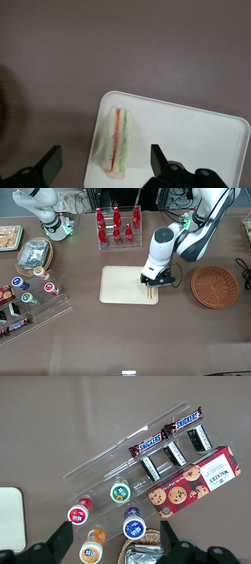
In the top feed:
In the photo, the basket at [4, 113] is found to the left of the gripper.
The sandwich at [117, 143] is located 21.5 cm from the end effector's fingertips.
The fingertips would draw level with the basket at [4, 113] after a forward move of 20.6 cm.
